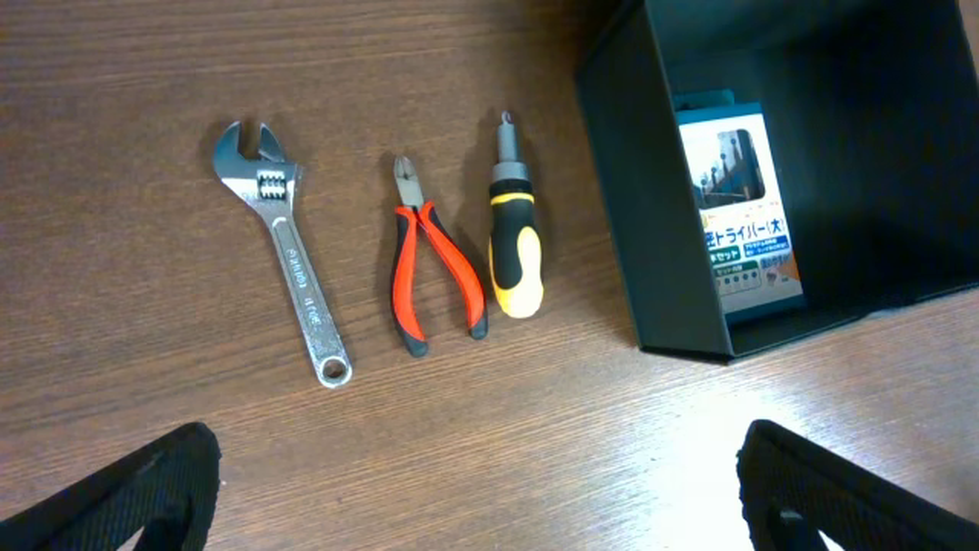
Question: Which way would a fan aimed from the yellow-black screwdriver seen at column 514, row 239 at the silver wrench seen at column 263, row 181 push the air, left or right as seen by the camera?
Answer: left

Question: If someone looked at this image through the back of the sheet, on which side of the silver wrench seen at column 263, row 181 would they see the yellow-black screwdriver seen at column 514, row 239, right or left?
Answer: left

